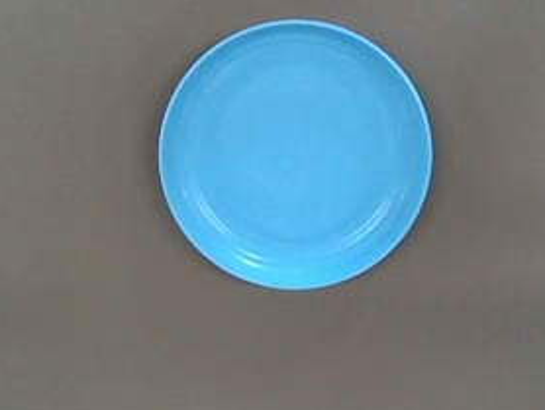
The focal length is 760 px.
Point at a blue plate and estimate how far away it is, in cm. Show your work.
Pixel: (293, 132)
Endpoints: (199, 59), (390, 250)
Size in the image = sqrt((390 - 199)^2 + (250 - 59)^2) = 270 px
Actual size ≈ 20.1 cm
Depth = focal length * actual size / size in the image = 760 * 20.1 / 270 = 56.6 cm
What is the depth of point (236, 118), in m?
0.563
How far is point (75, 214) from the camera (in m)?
0.585
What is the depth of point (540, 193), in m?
0.580
